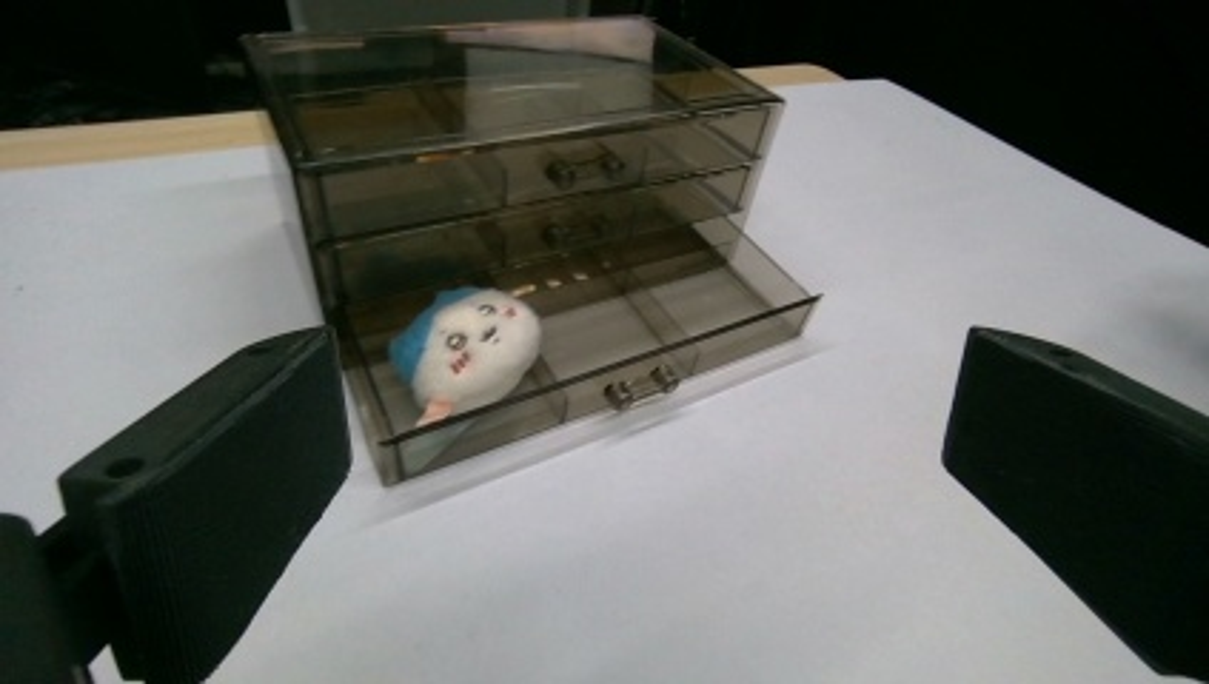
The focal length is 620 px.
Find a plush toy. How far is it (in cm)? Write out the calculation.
Position in the image: (466, 349)
Edges: (399, 375), (536, 318)
Size in pixels = √((536 − 399)² + (375 − 318)²) = 148 px
Physical size ≈ 6.1 cm
Depth = focal length × physical size / size in pixels = 620 × 6.1 / 148 = 25.6 cm
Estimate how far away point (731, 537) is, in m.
0.25
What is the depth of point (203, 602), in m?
0.06
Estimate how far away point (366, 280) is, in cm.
25.6
